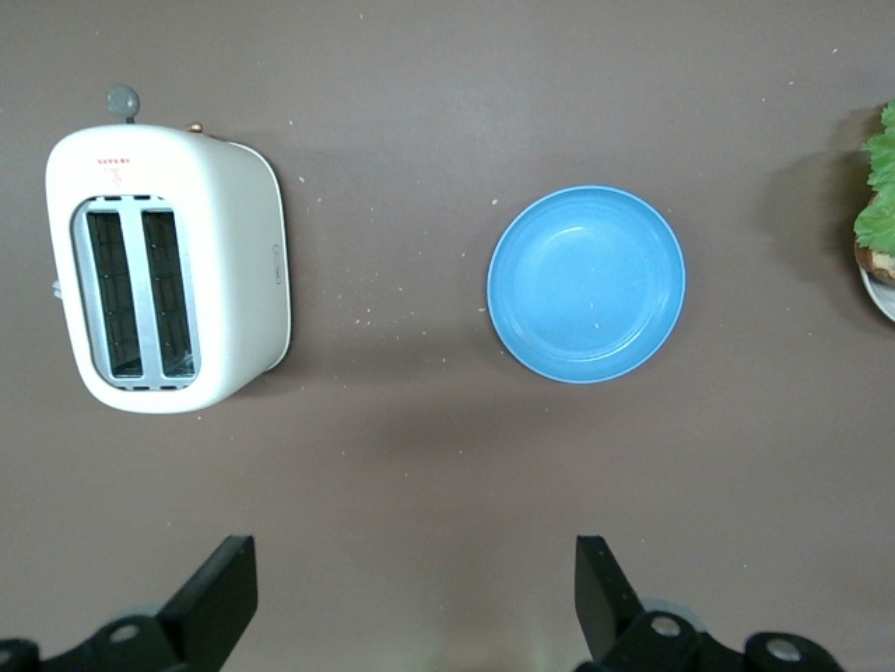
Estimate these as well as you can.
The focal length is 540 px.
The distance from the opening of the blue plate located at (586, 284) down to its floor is 0.5 in.
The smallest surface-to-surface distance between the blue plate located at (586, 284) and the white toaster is 7.9 in.
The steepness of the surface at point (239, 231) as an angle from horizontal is 87°.
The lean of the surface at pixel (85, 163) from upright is 80°.
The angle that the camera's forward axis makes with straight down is 12°.
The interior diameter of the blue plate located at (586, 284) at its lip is 7.3 in.
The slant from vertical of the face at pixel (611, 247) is 87°.
